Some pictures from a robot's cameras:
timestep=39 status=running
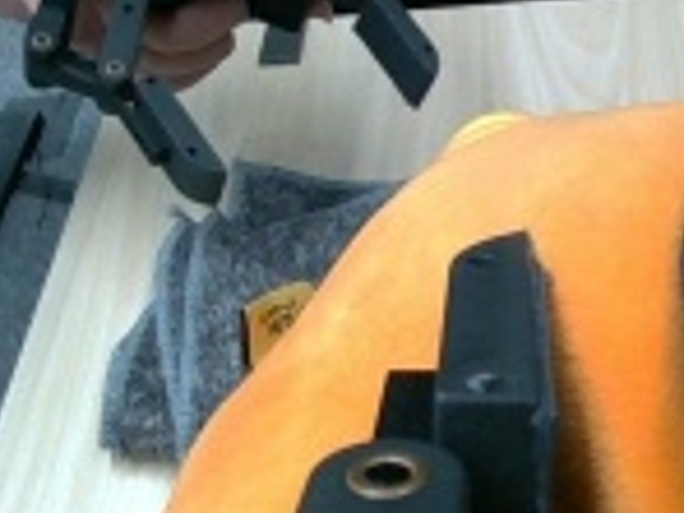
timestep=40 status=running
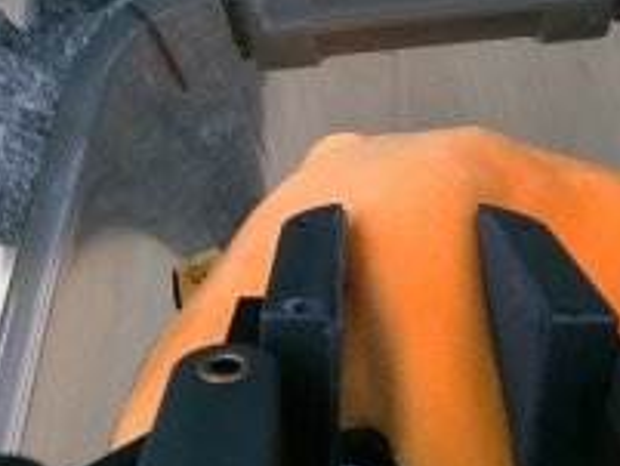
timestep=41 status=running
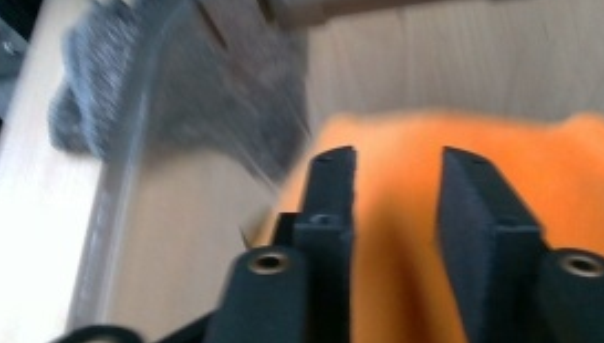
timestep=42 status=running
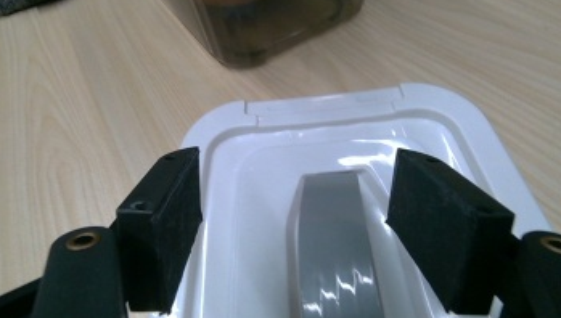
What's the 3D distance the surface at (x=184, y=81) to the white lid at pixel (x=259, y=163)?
about 3.7 inches

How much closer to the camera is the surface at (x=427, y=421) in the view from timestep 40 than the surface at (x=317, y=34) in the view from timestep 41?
8.6 inches

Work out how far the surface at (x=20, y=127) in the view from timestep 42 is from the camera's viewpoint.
about 9.2 inches

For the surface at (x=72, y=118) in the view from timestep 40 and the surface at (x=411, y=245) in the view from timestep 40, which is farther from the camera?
the surface at (x=72, y=118) in the view from timestep 40

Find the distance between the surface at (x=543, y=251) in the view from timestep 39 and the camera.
about 4.4 inches

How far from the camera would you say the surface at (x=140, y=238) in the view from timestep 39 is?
about 18.2 inches

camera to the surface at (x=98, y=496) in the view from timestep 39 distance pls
about 14.9 inches

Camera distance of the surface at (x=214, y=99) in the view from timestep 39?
about 20.4 inches

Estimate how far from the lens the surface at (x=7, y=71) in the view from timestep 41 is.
about 53.7 inches

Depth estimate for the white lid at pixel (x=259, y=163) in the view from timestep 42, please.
about 7.8 inches

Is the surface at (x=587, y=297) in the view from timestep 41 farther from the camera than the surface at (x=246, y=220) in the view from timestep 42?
no

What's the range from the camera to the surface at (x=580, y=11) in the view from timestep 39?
about 20.3 inches

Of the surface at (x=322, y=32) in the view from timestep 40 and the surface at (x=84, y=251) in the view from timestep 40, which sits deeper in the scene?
the surface at (x=322, y=32) in the view from timestep 40

